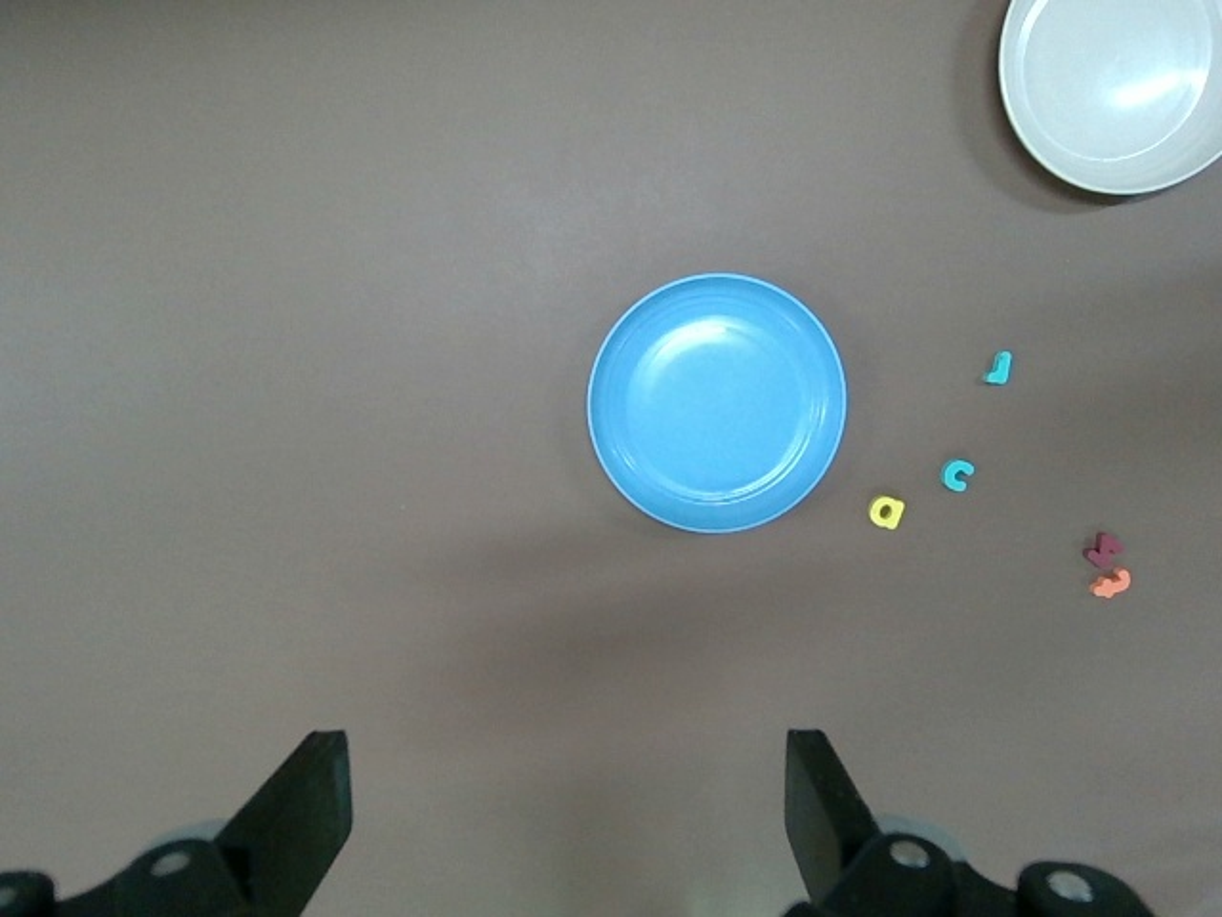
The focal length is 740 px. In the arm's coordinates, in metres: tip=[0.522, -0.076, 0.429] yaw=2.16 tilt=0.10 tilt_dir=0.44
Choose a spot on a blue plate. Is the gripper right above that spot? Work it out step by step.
Blue plate: at (718, 392)
Where the gripper would land: (611, 445)
Gap right in the picture ≈ 0.083 m
Gap up in the picture ≈ 0.038 m
Picture right, in the arm's axes = (cos(yaw), sin(yaw)) = (cos(2.16), sin(2.16)) = (-0.556, 0.831)
Picture up, in the arm's axes = (-sin(yaw), cos(yaw)) = (-0.831, -0.556)
Move = gap right * picture right + gap up * picture up = 0.083 * (-0.556, 0.831) + 0.038 * (-0.831, -0.556) = (-0.078, 0.048) m
Target = tip + move = (0.522, -0.076) + (-0.078, 0.048) = (0.444, -0.028) m
Length of the move = sqrt((-0.078)^2 + 0.048^2) = 0.092 m
Lined up (within 0.02 m)? 0.092 >= 0.02, so no
